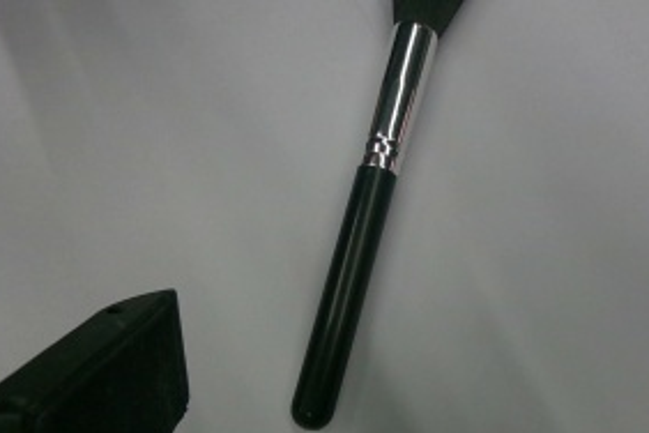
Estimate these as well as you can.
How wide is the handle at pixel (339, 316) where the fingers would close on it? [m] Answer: about 0.011 m
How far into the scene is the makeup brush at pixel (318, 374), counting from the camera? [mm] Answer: about 133 mm
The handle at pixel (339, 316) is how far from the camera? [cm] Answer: about 13.6 cm
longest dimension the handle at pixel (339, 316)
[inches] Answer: about 2.9 in
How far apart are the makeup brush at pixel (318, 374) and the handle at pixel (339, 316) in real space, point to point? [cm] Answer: about 1.6 cm
